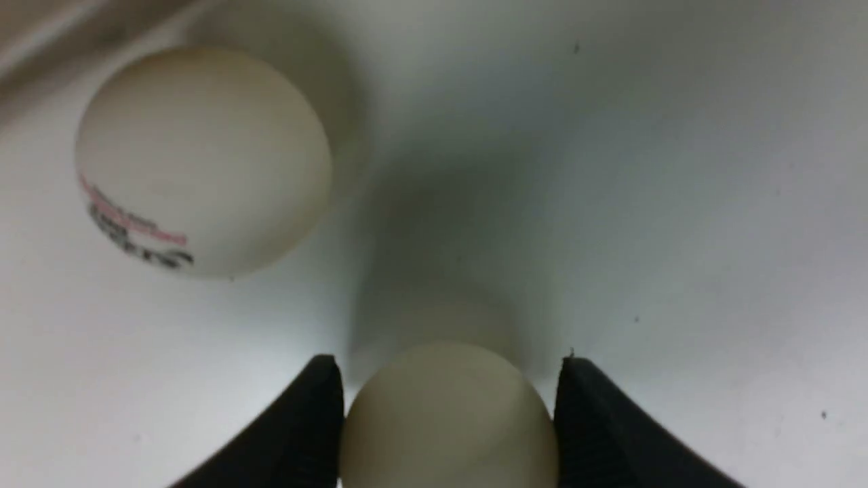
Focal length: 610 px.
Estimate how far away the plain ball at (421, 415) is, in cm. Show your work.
True size ≈ 3.4 cm
Edge pixels: (348, 415), (548, 415)
Size in the image = 548 - 348 = 200 px
Depth = focal length × true size / size in the image = 610 × 3.4 / 200 = 10.4 cm
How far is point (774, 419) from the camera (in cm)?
13.0
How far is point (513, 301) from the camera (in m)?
0.127
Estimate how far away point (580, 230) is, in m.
0.124
